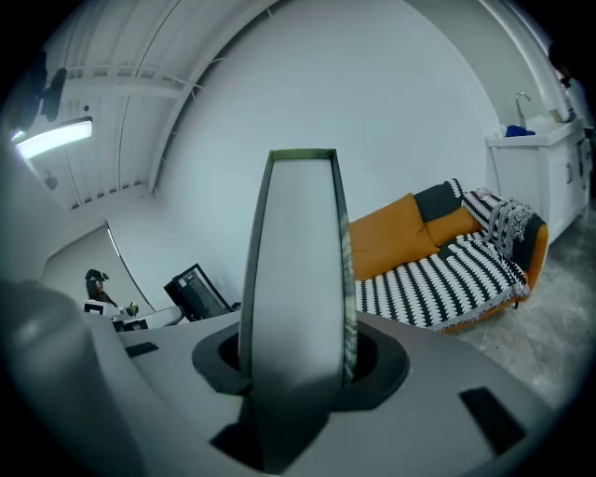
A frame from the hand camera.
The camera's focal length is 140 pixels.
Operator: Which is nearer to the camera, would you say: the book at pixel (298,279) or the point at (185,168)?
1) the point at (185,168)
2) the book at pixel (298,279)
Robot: 2) the book at pixel (298,279)
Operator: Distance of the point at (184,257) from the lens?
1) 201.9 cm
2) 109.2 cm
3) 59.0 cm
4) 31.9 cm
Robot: 1) 201.9 cm
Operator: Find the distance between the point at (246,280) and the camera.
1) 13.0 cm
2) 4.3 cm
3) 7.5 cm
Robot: 3) 7.5 cm
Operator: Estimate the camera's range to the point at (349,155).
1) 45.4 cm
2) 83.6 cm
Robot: 2) 83.6 cm
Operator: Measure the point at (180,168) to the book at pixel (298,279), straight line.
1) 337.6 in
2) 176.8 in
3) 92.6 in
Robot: 3) 92.6 in
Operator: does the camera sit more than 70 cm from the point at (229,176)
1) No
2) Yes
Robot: 2) Yes
